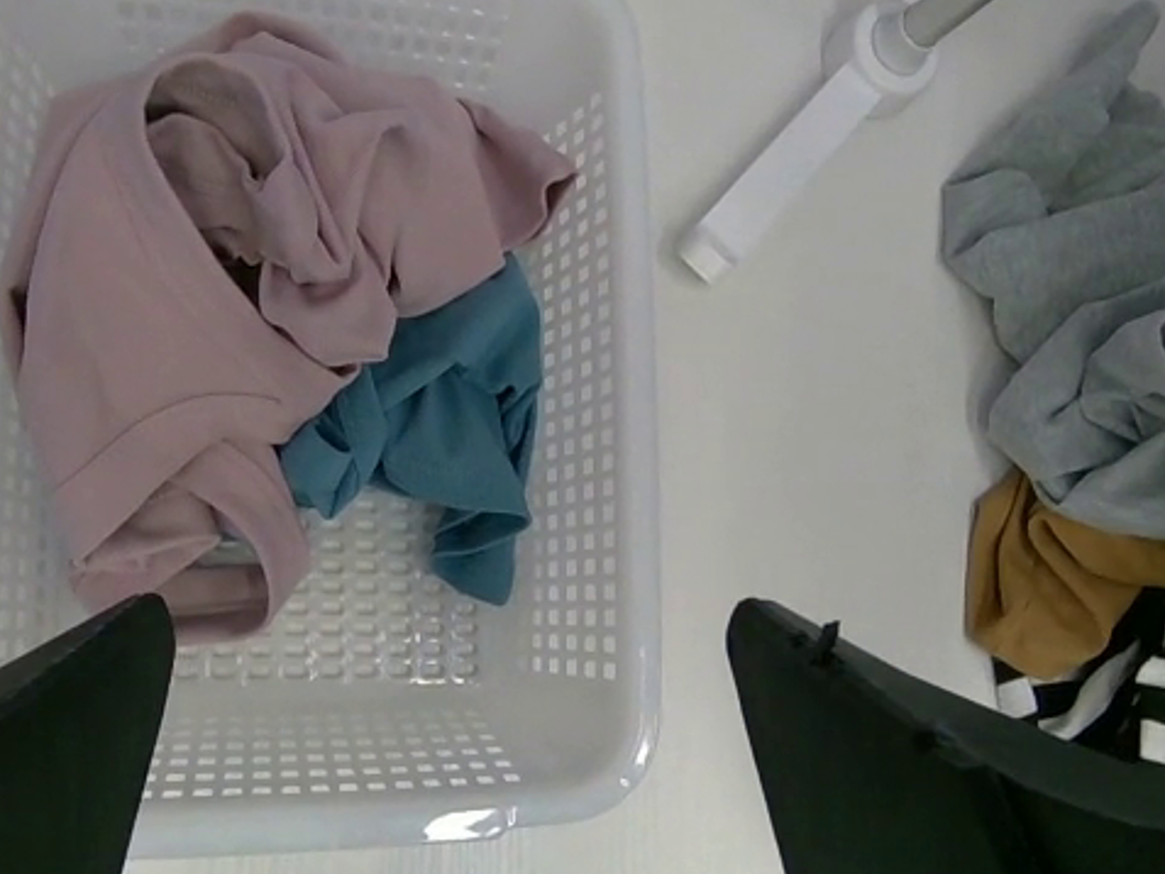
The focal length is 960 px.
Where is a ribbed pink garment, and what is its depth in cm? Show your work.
Pixel: (365, 194)
Endpoints: (56, 515), (364, 72)
Size in the image = √((364 − 56)² + (515 − 72)²) = 540 px
Physical size ≈ 19.9 cm
Depth = focal length × physical size ÷ size in the image = 960 × 19.9 ÷ 540 = 35.4 cm
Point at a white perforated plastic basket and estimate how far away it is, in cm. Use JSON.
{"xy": [399, 711], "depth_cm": 42.5}
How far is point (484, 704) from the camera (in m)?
0.43
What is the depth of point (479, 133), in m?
0.41
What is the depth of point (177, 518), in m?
0.38
